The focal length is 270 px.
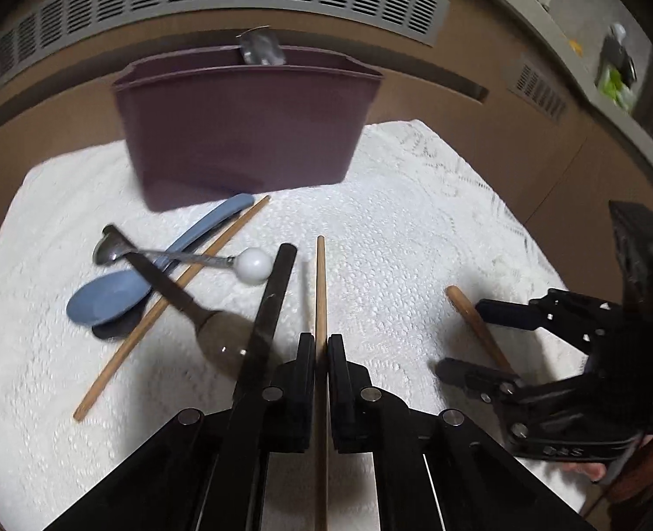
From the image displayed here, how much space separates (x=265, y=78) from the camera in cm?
12.9

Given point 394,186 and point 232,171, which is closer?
point 232,171

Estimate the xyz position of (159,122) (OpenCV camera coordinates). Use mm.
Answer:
(-99, -86, 121)

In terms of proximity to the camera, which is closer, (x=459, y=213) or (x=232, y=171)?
(x=232, y=171)

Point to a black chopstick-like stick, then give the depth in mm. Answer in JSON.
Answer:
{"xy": [270, 311], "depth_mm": 144}

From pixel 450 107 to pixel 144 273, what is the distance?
43.7 centimetres

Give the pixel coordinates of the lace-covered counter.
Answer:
[405,219]

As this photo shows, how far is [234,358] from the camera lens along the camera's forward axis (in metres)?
0.123

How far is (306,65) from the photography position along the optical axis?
191 millimetres

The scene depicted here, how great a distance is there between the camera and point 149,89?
101 mm

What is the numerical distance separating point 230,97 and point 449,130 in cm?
37.2

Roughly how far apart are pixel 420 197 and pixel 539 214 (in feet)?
2.345

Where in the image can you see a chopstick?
(320, 290)

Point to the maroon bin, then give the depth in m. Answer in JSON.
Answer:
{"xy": [248, 136], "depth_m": 0.160}

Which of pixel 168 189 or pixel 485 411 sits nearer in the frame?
pixel 485 411

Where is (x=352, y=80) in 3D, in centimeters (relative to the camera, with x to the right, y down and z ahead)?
(1.8, -12.5, 15.0)

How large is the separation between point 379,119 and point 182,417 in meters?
0.376

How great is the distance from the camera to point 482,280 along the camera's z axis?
0.200 meters

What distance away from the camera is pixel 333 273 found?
0.572 ft

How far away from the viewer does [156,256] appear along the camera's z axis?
14.9 centimetres

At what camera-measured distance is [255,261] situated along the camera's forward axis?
0.149 meters
